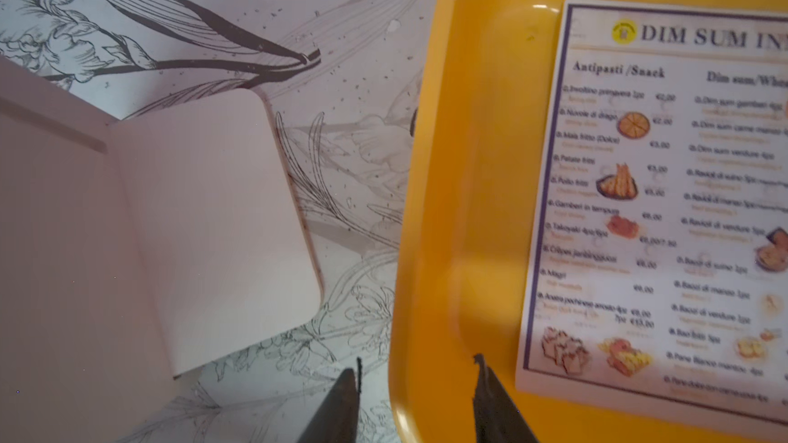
The Special Menu sheet at pixel x=695, y=98: still ahead of the fingertips after they advance 0.2 meters in the direction they face?
No
Looking at the image, how far left or right of the fingertips is the Special Menu sheet at pixel x=695, y=98 (m)?
0.153 meters right
In the image, to point at the Special Menu sheet at pixel x=695, y=98, up or down for the end effector?
Up
